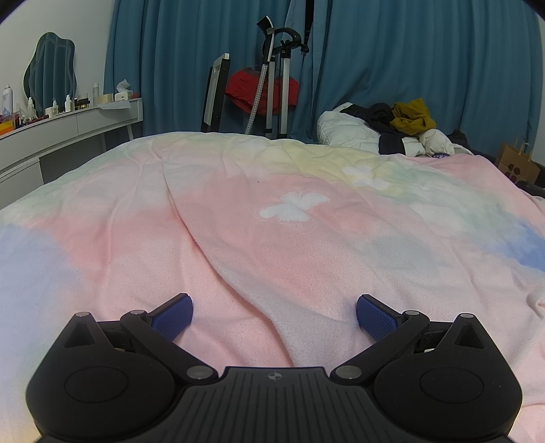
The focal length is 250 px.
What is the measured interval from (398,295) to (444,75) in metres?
1.759

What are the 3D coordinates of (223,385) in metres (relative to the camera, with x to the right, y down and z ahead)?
(-0.012, 0.038, 0.057)

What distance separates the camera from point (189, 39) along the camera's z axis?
1206mm

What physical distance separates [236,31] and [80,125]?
3.396 feet

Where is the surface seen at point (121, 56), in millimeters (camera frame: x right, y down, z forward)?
(-1097, -1306, 1262)

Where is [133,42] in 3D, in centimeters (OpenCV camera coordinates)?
(-98.9, -137.2, 121.2)

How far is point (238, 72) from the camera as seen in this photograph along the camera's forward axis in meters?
1.231

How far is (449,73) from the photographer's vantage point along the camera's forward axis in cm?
109.9

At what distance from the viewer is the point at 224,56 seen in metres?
0.924

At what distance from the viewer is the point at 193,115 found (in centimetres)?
149.6

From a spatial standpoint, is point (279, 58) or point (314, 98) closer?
point (279, 58)

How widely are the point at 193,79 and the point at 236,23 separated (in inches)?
18.17

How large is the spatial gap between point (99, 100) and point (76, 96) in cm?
22.2

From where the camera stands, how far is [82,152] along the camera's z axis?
134.8 cm

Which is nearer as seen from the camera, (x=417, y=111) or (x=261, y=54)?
(x=417, y=111)

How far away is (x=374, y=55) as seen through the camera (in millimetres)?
1138

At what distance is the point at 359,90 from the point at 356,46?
0.281 m

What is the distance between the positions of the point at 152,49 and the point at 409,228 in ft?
6.193

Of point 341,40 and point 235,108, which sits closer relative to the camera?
point 341,40

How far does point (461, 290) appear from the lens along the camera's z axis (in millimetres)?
165

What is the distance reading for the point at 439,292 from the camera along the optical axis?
0.165 m
